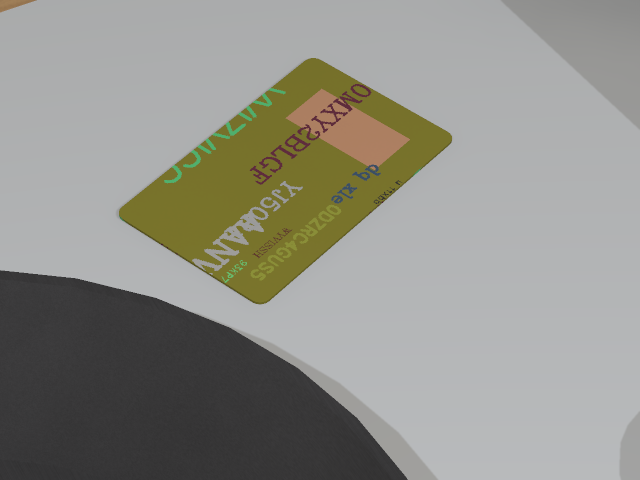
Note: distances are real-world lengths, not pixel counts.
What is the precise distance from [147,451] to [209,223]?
9.3 cm

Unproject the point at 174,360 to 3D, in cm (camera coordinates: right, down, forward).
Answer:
(-3.6, 3.0, 62.5)

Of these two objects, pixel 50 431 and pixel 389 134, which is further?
pixel 389 134

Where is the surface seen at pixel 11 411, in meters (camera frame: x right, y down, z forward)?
(-0.077, 0.043, 0.639)

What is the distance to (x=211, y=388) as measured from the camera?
62.2cm

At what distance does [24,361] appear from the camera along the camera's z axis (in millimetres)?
635

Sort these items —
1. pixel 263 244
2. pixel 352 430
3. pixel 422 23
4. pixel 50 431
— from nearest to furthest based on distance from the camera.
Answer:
pixel 352 430, pixel 50 431, pixel 263 244, pixel 422 23

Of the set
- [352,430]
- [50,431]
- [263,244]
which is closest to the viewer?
[352,430]

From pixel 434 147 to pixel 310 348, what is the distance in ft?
0.275

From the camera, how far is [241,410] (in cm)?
61.8

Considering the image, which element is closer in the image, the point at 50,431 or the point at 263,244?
the point at 50,431

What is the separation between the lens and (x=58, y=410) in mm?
638

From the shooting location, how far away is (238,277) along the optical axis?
0.692 metres

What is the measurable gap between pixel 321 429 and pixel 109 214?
0.430ft

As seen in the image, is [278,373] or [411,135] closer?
[278,373]

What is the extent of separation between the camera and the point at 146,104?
74.0cm

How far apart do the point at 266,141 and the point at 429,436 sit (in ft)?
0.381

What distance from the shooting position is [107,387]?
633mm

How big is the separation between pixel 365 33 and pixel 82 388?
177 mm

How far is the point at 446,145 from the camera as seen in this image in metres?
0.728

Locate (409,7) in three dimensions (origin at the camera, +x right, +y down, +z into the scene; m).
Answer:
(0.027, -0.070, 0.771)

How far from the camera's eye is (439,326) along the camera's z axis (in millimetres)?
681
